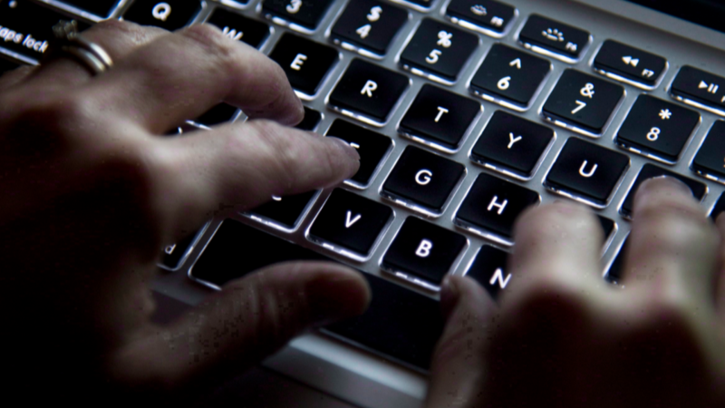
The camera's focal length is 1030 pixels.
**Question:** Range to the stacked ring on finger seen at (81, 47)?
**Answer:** 0.234 metres

